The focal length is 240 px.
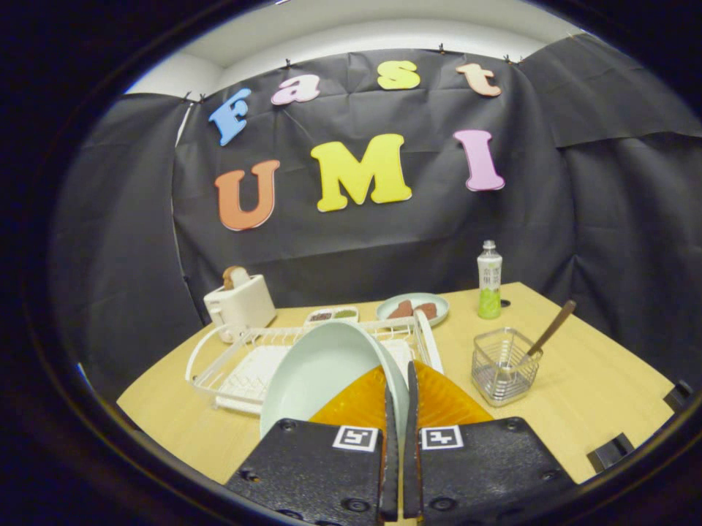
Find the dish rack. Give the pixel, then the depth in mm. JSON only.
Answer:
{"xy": [251, 358], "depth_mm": 474}

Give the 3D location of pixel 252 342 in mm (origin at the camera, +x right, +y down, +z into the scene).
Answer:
(-268, 228, 545)

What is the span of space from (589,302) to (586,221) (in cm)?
40.7

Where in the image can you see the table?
(586,388)

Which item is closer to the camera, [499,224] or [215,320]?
[215,320]

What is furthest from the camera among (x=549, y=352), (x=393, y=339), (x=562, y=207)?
(x=562, y=207)

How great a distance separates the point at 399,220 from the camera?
80.5 cm

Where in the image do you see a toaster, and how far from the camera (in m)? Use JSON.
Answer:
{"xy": [241, 302], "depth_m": 0.572}

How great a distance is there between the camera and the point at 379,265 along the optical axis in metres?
0.843

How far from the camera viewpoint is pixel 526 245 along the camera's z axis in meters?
0.728

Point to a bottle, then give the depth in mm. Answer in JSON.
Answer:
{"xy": [489, 281], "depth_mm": 486}

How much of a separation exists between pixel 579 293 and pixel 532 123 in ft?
3.012

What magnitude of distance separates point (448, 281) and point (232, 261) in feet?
2.883

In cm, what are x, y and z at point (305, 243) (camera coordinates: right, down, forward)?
(-17.2, -8.2, 86.5)

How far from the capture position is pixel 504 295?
631 millimetres

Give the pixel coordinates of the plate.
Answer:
[319,369]

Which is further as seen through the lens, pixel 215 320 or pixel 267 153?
pixel 267 153

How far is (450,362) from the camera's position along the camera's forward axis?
14.67 inches

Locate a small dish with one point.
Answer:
(412, 308)

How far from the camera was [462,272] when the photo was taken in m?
0.797

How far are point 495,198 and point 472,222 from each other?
0.486 feet

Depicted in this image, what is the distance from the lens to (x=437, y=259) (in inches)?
31.71

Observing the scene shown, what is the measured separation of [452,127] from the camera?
27.81 inches
